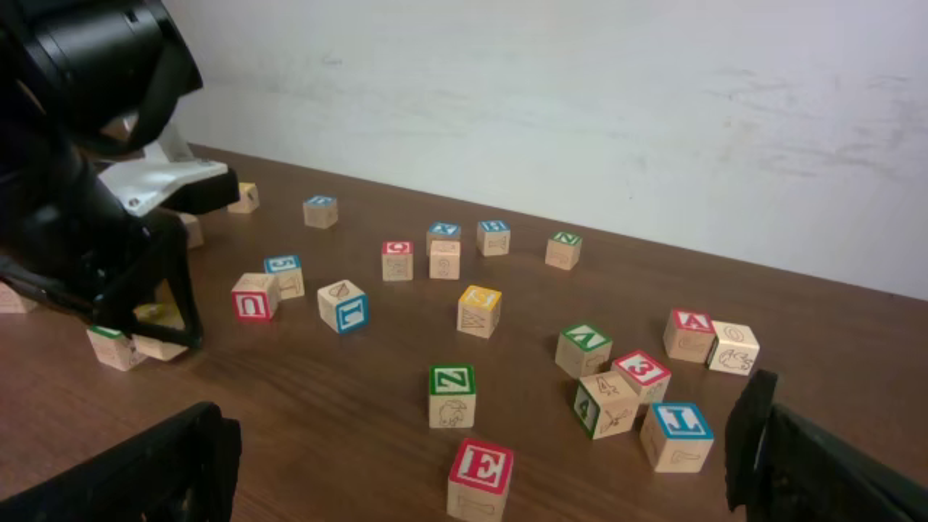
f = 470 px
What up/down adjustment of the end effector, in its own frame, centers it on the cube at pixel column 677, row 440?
14.6 cm down

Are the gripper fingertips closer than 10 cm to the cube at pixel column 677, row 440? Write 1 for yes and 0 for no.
0

